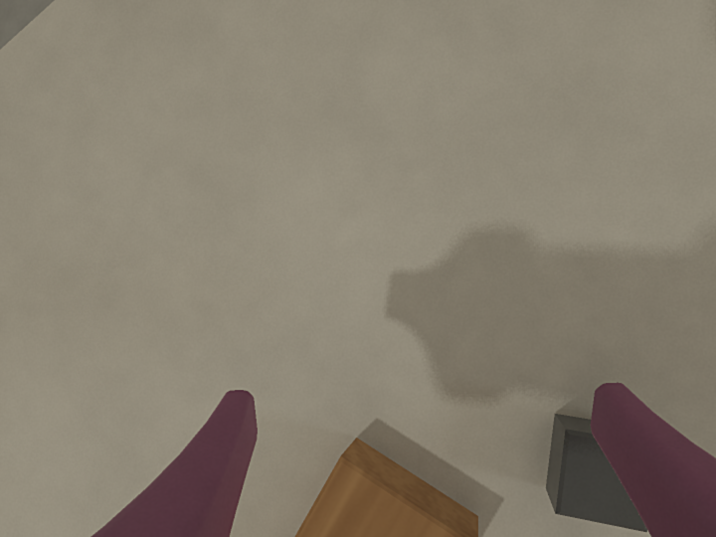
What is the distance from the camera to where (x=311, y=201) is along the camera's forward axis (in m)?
0.20

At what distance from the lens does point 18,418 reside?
0.22 metres

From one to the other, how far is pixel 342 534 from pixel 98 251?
5.49 inches

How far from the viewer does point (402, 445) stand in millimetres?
191

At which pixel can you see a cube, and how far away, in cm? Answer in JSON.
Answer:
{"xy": [586, 477], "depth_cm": 15.6}

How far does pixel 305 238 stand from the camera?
0.20 metres

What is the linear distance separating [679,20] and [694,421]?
127 millimetres

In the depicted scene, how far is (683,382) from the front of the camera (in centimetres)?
17.4

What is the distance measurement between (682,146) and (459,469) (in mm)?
127

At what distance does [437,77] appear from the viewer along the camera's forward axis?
0.639ft

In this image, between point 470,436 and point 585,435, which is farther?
point 470,436

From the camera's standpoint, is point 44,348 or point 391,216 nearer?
point 391,216

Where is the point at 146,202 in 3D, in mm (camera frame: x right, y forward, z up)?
(-81, 215, 25)

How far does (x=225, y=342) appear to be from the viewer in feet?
0.68

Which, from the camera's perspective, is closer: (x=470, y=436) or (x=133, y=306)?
(x=470, y=436)

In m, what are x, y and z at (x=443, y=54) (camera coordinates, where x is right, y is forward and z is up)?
(0.030, 0.195, 0.075)

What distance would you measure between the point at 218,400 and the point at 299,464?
38 millimetres

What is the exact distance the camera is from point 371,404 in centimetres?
19.4
